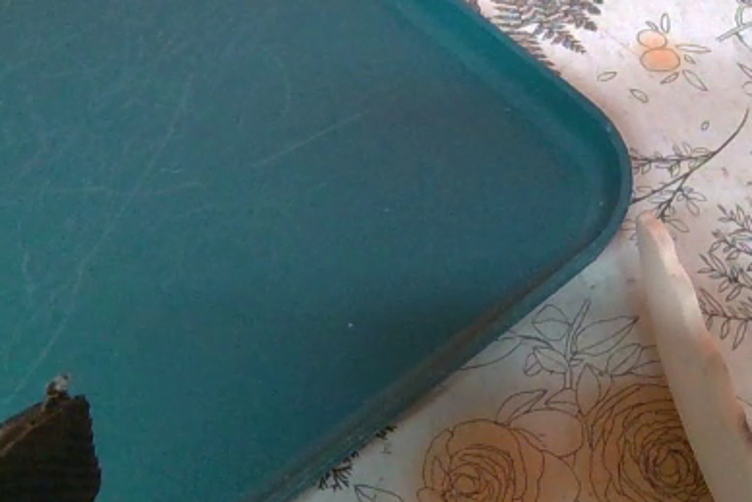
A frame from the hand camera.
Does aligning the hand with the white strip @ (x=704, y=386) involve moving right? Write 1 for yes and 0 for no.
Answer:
1
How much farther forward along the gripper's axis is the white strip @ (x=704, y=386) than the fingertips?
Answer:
About 4.7 centimeters
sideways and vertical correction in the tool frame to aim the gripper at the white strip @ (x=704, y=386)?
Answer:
Right: 5.2 centimeters, then down: 3.5 centimeters
